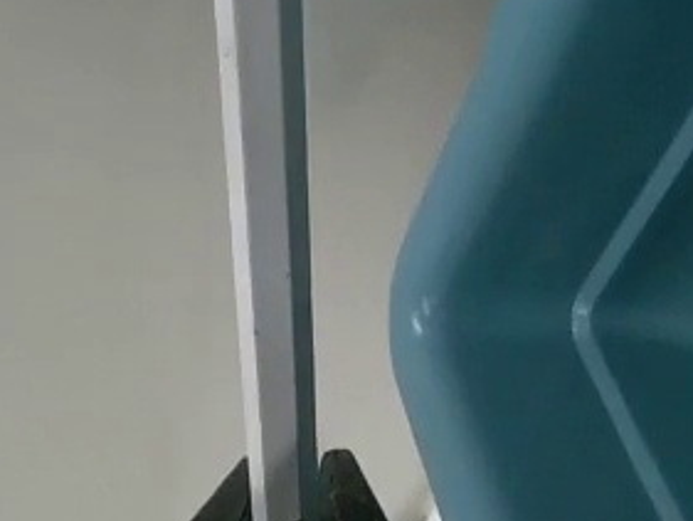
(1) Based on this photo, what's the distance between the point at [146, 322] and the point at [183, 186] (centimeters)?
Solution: 5.6
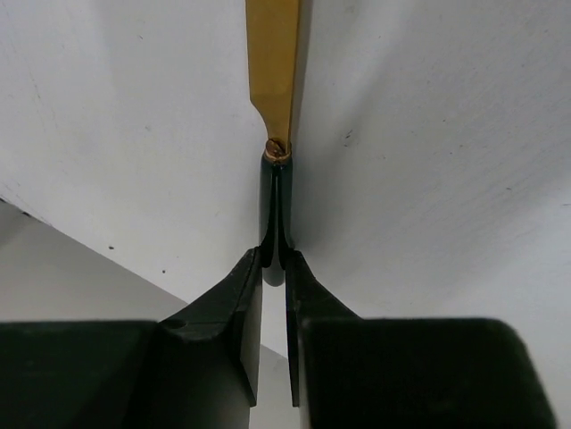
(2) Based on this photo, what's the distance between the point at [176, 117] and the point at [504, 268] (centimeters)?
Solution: 11.6
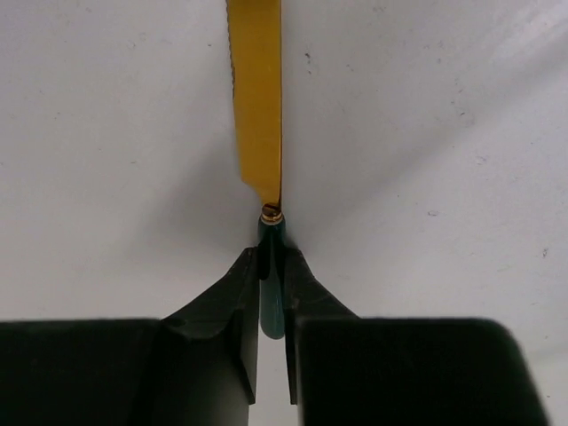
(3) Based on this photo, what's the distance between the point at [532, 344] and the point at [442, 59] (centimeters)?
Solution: 14.6
